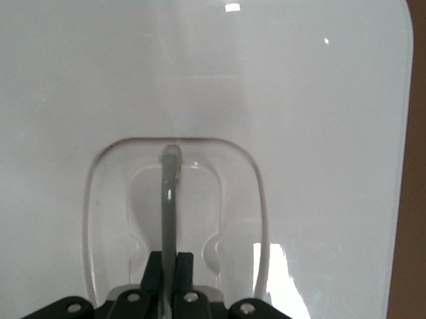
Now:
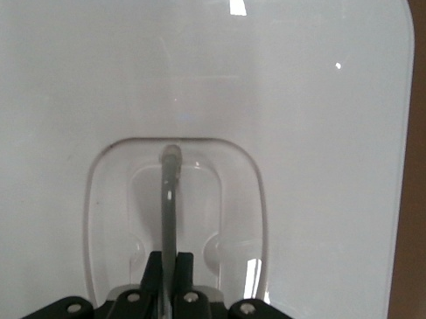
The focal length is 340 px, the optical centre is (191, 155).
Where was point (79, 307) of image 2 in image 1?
on the gripper
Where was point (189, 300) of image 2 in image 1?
on the gripper
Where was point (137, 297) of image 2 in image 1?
on the gripper
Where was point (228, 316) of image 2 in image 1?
on the gripper
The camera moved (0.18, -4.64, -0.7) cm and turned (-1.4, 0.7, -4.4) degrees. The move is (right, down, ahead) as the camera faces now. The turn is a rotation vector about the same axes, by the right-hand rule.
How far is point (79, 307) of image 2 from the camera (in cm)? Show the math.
Same point in image 1: it moves with the camera, so can't triangulate
Depth by eye ~ 11.1 cm
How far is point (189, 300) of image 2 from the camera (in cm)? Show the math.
Same point in image 1: it moves with the camera, so can't triangulate
Depth by eye ~ 11.5 cm
